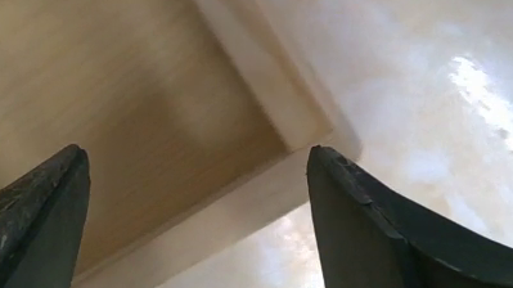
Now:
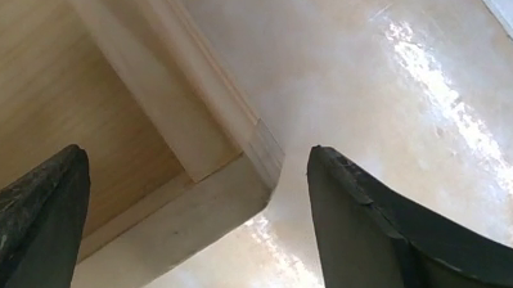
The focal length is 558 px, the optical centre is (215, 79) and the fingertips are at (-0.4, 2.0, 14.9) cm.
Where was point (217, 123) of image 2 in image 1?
[312, 104]
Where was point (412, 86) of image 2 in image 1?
[477, 91]
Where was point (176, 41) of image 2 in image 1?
[280, 38]
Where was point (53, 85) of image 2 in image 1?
[174, 71]
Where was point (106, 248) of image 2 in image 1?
[211, 206]
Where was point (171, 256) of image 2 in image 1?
[268, 214]
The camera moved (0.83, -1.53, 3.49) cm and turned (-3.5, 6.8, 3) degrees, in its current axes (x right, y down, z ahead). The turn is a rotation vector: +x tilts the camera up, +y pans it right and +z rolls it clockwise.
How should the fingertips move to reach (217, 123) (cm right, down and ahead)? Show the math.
Match in image 1: (312, 104)
Lens distortion: small
Without the rotation = (312, 104) rotated by (3.5, -6.8, -3) degrees = (245, 66)
Disparity in y = 66 - 123 = -57 px
Pixels from centre = 66 - 79 = -13 px
Depth = (focal length * move down - pixels from centre * move ahead) / disparity = (558 * (-1.53) - (-13) * 3.49) / (-57) = (-853.74 - (-45.37)) / (-57) = -808.37 / (-57) = 14.2 cm
Right of the camera = (x - centre x) * depth / focal length = (217 - 215) * 14.2 / 558 = 0.1 cm
Down from the camera = (y - centre y) * depth / focal length = (123 - 79) * 14.2 / 558 = 1.1 cm
Offset = (right, down, depth) - fingertips = (0.1, 1.1, 14.2) - (-0.4, 2.0, 14.9) = (0.5, -0.9, -0.7) cm
If I closed now, would that point be between the fingertips? maybe
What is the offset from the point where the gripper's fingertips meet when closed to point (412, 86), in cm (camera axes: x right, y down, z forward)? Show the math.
Match in image 1: (477, 91)
Lens distortion: small
Without the rotation = (477, 91) rotated by (3.5, -6.8, -3) degrees = (400, 46)
Disparity in y = 46 - 86 = -40 px
Pixels from centre = 46 - 79 = -33 px
Depth = (focal length * move down - pixels from centre * move ahead) / disparity = (558 * (-1.53) - (-33) * 3.49) / (-40) = (-853.74 - (-115.17)) / (-40) = -738.57 / (-40) = 18.5 cm
Right of the camera = (x - centre x) * depth / focal length = (412 - 215) * 18.5 / 558 = 6.5 cm
Down from the camera = (y - centre y) * depth / focal length = (86 - 79) * 18.5 / 558 = 0.2 cm
Offset = (right, down, depth) - fingertips = (6.5, 0.2, 18.5) - (-0.4, 2.0, 14.9) = (6.9, -1.8, 3.6) cm
If I closed now, would that point be between the fingertips? no
